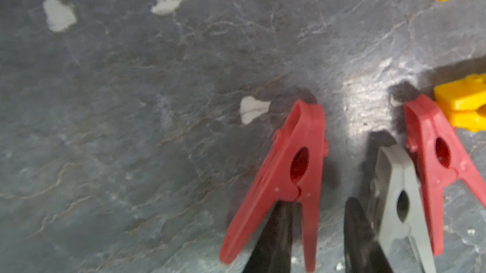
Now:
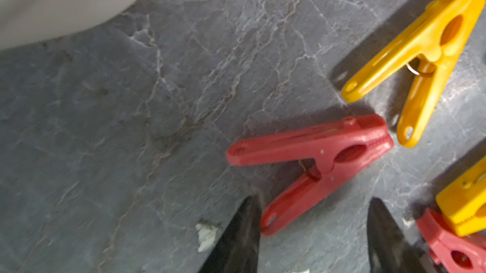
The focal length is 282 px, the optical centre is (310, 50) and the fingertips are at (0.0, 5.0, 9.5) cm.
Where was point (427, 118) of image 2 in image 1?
out of view
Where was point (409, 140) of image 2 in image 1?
out of view
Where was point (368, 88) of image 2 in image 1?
out of view
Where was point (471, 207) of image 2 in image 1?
[476, 100]
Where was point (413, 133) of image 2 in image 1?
out of view
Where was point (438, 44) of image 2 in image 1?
out of view
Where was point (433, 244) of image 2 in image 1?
[424, 121]
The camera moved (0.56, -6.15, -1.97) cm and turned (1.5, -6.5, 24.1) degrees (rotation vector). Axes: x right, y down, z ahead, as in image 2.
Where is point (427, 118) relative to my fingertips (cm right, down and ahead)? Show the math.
Same point in image 1: out of view, so can't triangulate
Estimated depth ≈ 9.6 cm
Right of the camera = (x - centre x) · depth / focal length = (427 - 310) · 9.6 / 282 = 4.0 cm
Down from the camera = (y - centre y) · depth / focal length = (118 - 50) · 9.6 / 282 = 2.3 cm
From the fingertips = (right, down, depth) - fingertips = (4.0, 2.3, 9.6) - (0.0, 5.0, 9.5) = (4.0, -2.7, 0.1) cm
Would the fingertips close on that exact spot? no
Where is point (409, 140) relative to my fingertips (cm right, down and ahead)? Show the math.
Same point in image 1: out of view, so can't triangulate
Estimated depth ≈ 9.8 cm
Right of the camera ≈ 3.5 cm
Down from the camera ≈ 2.9 cm
From the fingertips = (right, down, depth) - fingertips = (3.5, 2.9, 9.8) - (0.0, 5.0, 9.5) = (3.5, -2.1, 0.3) cm
Would the fingertips close on that exact spot? maybe
